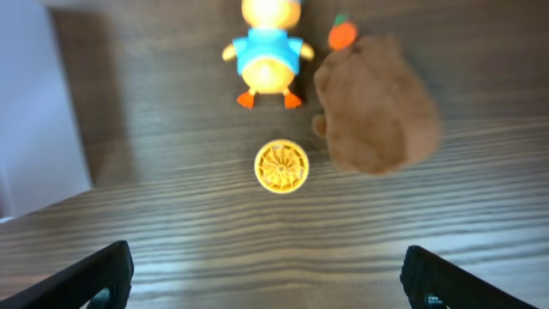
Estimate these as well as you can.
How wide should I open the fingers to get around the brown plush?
approximately 85 mm
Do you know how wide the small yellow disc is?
approximately 51 mm
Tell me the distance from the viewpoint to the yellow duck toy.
approximately 228 mm
